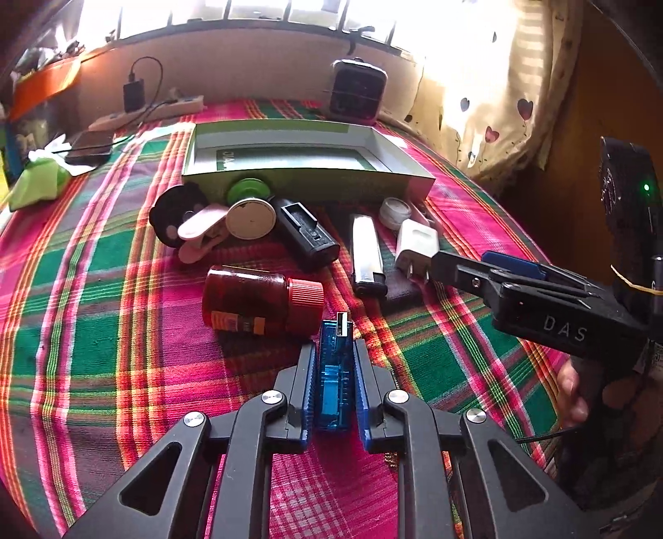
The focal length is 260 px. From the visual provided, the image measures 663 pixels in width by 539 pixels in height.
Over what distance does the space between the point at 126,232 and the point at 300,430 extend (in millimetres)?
192

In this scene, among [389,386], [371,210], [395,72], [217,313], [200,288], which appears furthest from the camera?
[395,72]

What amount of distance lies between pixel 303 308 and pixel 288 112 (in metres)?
0.47

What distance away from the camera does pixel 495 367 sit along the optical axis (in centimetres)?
14.6

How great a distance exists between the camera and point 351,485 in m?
0.09

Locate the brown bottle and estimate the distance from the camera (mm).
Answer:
(261, 300), 112 mm

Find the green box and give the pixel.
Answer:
(307, 161)

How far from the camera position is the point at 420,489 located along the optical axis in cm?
4.1

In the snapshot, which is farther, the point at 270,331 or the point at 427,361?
the point at 427,361

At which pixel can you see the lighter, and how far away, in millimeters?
(367, 257), 172 millimeters

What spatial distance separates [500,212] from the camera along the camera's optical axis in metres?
0.34

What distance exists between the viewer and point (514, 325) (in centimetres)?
8.8

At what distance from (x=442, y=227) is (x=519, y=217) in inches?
32.64

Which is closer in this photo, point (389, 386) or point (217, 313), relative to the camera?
point (389, 386)

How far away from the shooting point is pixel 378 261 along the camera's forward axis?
0.17 meters

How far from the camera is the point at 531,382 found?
14.2 cm

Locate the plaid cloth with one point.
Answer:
[104,331]

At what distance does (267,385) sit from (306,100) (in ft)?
2.17

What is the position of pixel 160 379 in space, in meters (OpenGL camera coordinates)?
(-0.084, -0.048, -0.099)

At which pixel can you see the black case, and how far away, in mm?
(309,236), 158 mm

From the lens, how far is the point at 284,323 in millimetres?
117

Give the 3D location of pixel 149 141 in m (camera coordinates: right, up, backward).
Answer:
(-0.258, 0.200, -0.254)
